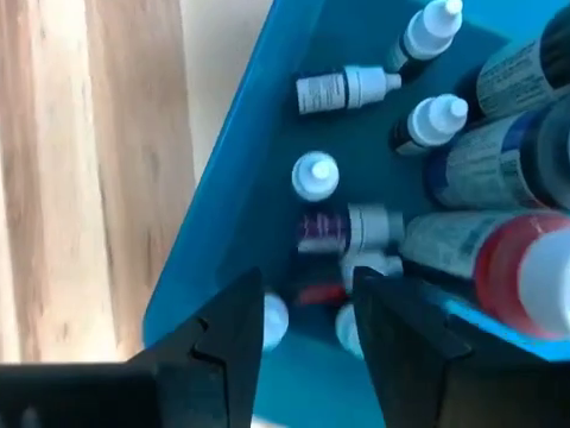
The white-capped bottle located at x=434, y=123 would fall on which page of a book spread, left or right, if the image is printed as-is? -> Right
Relative to the white-capped bottle located at x=434, y=123, does the gripper go away from or toward it when sliding slightly right in the camera's view? -> Toward
